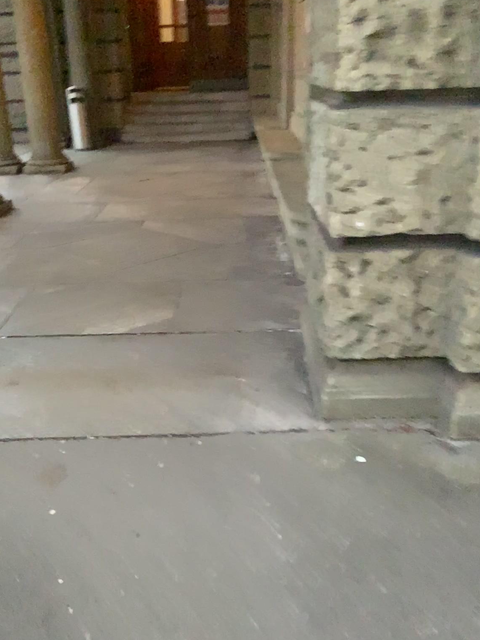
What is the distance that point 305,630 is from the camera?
1.80m

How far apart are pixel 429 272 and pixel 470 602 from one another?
1203 mm

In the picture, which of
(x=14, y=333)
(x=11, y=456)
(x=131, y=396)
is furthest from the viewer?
(x=14, y=333)

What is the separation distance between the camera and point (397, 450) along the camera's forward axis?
2593 millimetres

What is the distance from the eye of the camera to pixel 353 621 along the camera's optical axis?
5.98ft

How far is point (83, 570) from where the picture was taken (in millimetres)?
2020

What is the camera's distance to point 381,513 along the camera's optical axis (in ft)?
7.36

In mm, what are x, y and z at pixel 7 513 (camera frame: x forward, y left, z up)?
(2279, 793, -661)

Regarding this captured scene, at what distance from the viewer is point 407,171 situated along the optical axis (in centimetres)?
244

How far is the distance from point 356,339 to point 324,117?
0.87 m

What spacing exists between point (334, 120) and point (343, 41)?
0.85ft

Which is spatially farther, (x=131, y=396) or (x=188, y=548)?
(x=131, y=396)

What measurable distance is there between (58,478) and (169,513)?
0.48 m

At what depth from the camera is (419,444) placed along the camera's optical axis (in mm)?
2623

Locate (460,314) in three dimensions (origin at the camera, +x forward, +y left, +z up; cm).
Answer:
(259, -85, 2)

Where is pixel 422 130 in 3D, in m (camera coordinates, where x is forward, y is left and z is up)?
(2.37, -0.64, 0.66)

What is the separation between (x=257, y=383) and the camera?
124 inches

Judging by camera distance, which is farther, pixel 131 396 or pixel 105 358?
pixel 105 358

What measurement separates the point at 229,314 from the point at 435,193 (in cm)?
173

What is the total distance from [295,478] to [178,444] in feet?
1.68

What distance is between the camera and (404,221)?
2.51 metres

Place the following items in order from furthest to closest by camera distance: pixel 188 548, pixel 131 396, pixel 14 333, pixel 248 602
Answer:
1. pixel 14 333
2. pixel 131 396
3. pixel 188 548
4. pixel 248 602
